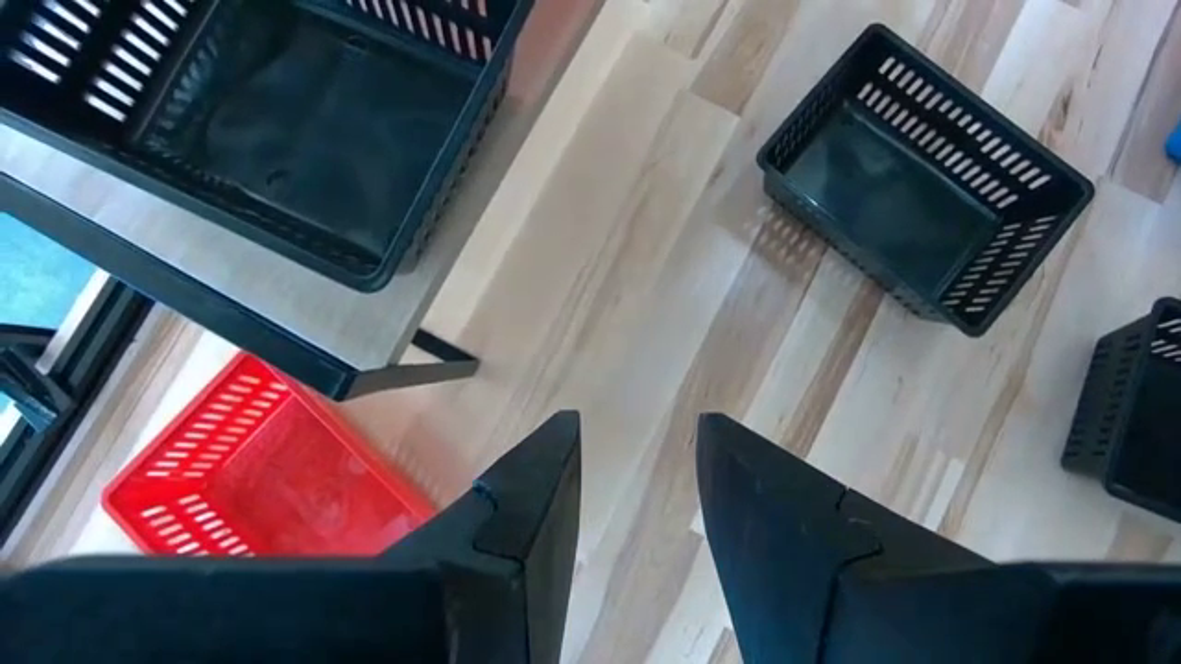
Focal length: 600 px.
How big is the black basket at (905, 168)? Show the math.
Real span ~ 15.6 cm
Opposite edges: (810, 94), (1032, 272)
Span in the image = sqrt((1032 - 810)**2 + (272 - 94)**2) = 285 px
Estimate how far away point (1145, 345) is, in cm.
32.3
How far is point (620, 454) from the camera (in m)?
0.367
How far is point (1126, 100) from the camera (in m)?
0.392
